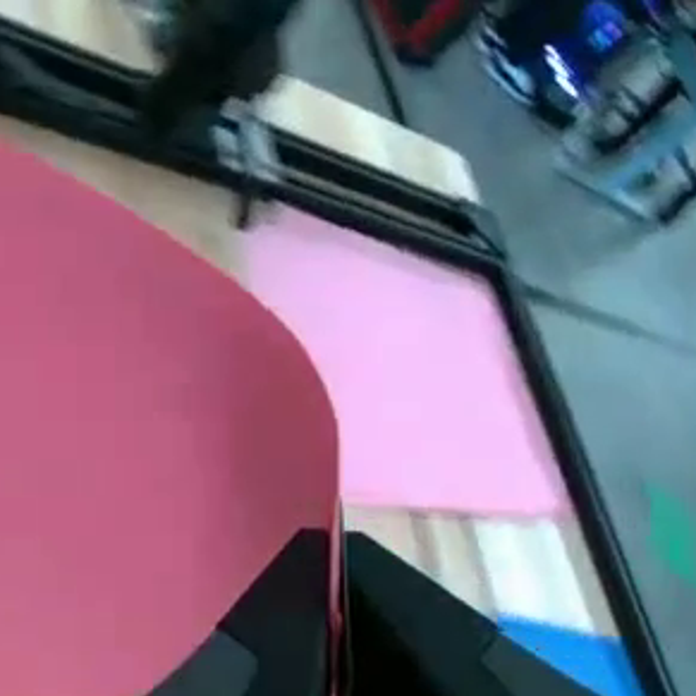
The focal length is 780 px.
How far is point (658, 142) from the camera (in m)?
2.987
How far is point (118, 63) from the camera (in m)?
0.572
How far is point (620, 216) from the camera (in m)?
3.114
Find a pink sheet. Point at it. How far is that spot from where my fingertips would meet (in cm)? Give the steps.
Where the fingertips would meet: at (342, 565), depth ≈ 10.9 cm
Pink sheet: at (393, 319), depth ≈ 65.6 cm
Ahead = object depth − fingertip depth = 65.6 − 10.9 = 54.7 cm
Right of the fingertips ≈ 9.6 cm
Down from the fingertips ≈ -11.4 cm
Straight-line distance = √(ahead² + right² + down²) = √(54.7² + 9.6² + (-11.4)²) = 56.7 cm
